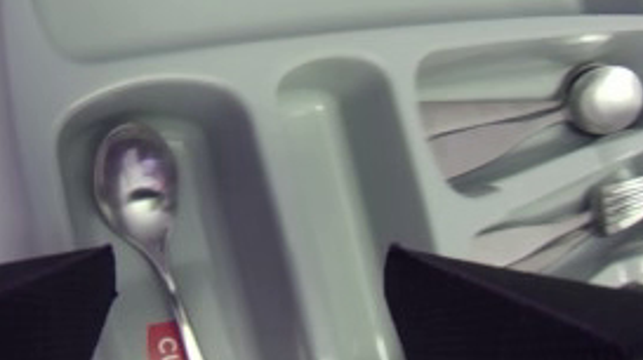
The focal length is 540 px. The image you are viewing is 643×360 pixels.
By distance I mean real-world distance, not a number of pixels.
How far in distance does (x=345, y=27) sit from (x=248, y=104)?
90mm

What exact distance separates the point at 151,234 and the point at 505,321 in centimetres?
12.2

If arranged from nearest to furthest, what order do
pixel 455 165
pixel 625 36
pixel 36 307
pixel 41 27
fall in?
pixel 36 307 → pixel 41 27 → pixel 455 165 → pixel 625 36

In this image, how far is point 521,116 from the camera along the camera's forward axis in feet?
0.88

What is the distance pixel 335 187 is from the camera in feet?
0.65

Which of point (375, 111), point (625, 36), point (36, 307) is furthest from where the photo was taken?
point (625, 36)

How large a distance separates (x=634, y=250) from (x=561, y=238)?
5.2 centimetres

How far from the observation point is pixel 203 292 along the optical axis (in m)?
0.17

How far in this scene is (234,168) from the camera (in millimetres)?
166

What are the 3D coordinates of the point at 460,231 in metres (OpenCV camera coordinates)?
(0.047, 0.018, 0.177)

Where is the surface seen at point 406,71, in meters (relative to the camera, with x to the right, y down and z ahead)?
(0.029, -0.036, 0.178)

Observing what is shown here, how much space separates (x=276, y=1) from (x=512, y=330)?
0.18 metres

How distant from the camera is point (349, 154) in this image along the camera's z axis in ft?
0.64

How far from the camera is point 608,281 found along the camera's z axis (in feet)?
0.83

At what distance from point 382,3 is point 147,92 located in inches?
5.30

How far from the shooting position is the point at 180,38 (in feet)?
0.62

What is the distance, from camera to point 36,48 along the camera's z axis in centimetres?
13.2

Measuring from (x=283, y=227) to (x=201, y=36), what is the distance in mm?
84

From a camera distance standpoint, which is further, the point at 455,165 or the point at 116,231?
the point at 455,165

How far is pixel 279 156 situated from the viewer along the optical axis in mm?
156

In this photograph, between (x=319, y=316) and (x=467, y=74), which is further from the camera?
(x=467, y=74)

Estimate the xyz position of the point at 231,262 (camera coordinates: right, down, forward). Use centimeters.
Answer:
(-3.0, 2.8, 17.7)
